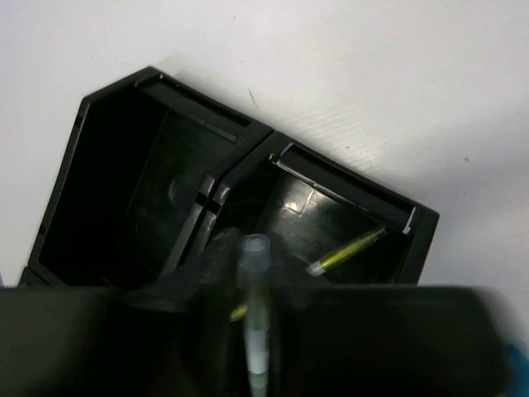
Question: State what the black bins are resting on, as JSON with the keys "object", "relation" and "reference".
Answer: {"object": "black bins", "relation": "on", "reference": "white surface"}

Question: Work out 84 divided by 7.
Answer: 12

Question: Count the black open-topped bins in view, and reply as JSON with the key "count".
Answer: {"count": 2}

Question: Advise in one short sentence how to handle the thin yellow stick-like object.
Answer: Grip it gently around its middle and lift it clear of the bin walls.

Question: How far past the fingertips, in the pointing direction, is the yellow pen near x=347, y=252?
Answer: 4.0 cm.

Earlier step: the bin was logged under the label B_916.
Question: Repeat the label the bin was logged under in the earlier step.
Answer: B_916

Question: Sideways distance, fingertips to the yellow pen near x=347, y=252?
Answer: 6.6 cm right.

